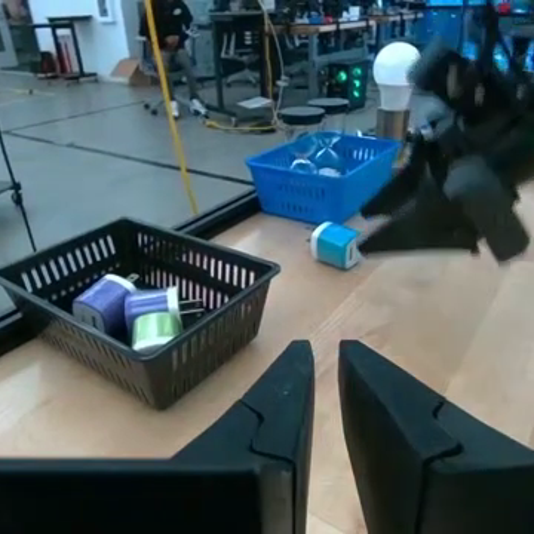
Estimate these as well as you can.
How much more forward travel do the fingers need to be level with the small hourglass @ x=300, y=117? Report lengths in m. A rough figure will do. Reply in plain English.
Around 0.40 m forward.
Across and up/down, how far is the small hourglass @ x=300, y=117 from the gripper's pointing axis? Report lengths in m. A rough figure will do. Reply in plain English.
It's 0.01 m right and 0.04 m up in the gripper's frame.
